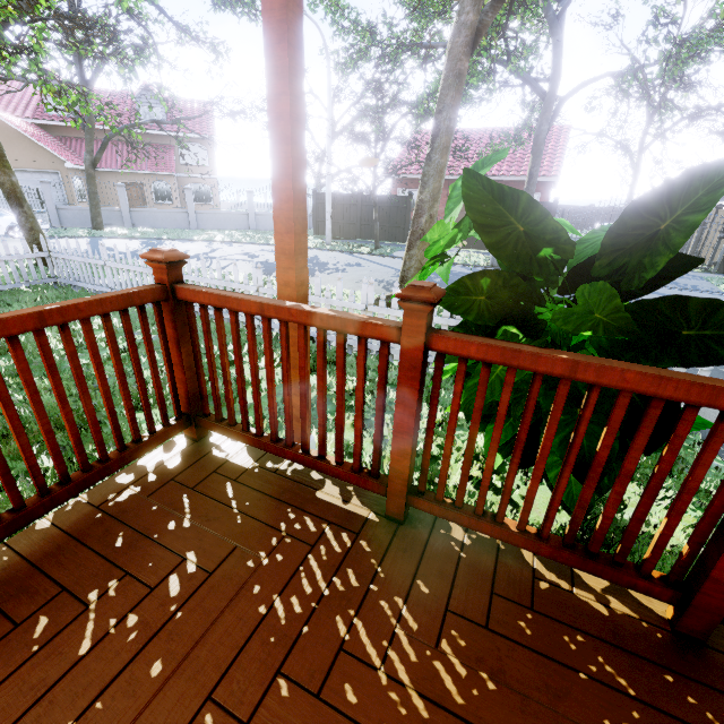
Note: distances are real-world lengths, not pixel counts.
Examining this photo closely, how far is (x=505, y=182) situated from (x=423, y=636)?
25.2 m

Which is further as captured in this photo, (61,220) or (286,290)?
(61,220)

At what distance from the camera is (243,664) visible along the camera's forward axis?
115 centimetres

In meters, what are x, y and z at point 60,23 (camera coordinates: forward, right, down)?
(8.88, -7.40, -8.31)

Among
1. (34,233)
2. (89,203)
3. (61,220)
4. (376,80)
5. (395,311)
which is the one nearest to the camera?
(395,311)

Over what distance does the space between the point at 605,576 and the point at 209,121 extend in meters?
38.8

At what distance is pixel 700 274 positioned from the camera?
1473 cm

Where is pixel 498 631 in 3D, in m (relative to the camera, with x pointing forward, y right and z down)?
(1.27, 0.48, 0.94)

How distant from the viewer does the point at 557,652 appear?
1.22 meters

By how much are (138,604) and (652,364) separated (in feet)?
6.53

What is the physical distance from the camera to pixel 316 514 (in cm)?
170

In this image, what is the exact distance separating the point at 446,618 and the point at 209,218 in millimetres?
26741

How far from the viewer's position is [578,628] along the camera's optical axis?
1.29 meters

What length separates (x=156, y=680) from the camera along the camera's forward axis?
110cm

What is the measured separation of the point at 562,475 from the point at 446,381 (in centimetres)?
370

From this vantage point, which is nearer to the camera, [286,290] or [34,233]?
[286,290]

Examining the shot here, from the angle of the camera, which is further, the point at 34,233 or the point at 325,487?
the point at 34,233

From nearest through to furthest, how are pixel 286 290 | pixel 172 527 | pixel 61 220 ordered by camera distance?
1. pixel 172 527
2. pixel 286 290
3. pixel 61 220

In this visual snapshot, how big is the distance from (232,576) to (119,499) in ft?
2.48

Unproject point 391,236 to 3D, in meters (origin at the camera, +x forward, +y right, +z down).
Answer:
(20.39, 1.69, -7.04)

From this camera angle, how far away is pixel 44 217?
63.3 ft

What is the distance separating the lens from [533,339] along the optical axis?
1.46 m

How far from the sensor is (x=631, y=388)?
3.52 ft
